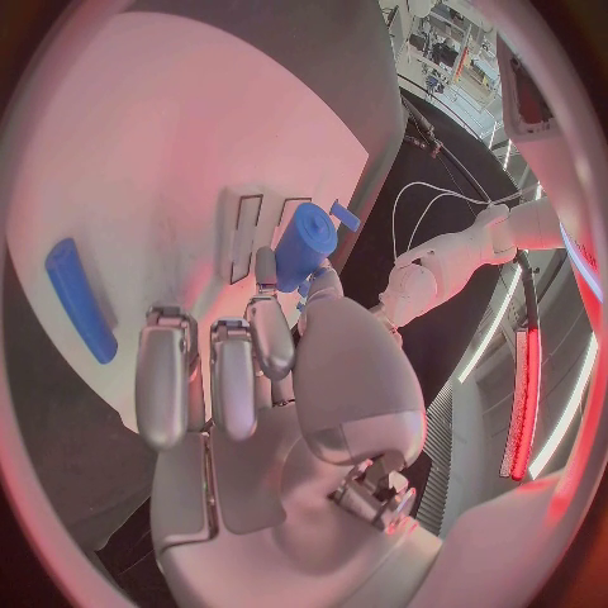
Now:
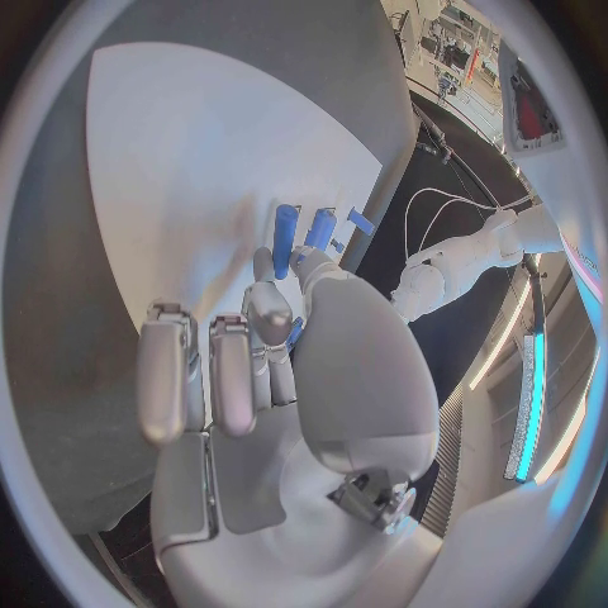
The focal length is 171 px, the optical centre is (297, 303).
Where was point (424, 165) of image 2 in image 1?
[413, 159]
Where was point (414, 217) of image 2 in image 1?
[402, 212]
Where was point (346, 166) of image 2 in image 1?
[327, 151]
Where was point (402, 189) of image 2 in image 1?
[389, 184]
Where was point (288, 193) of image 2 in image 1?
[248, 181]
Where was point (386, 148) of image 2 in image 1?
[374, 137]
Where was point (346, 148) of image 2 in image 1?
[326, 129]
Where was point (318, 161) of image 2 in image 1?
[289, 141]
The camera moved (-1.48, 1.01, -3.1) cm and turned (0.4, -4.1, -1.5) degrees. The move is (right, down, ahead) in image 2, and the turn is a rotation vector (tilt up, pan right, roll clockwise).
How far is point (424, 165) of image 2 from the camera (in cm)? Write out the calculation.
In image 1: (413, 159)
Lens distortion: too large to triangulate
Estimated depth ≈ 47.4 cm
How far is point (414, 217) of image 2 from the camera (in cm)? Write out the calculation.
In image 1: (402, 212)
Lens distortion: too large to triangulate
Estimated depth ≈ 54.9 cm
